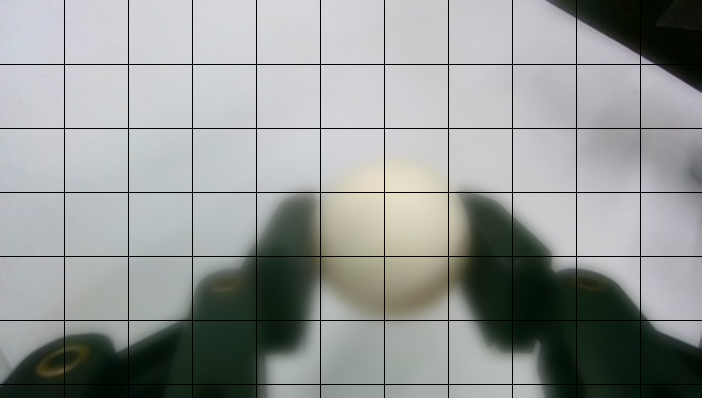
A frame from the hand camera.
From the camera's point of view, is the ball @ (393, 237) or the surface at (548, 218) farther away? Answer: the surface at (548, 218)
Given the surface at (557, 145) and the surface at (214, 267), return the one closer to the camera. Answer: the surface at (214, 267)
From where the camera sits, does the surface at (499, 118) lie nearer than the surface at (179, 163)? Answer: no
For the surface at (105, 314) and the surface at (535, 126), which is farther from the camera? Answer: the surface at (535, 126)
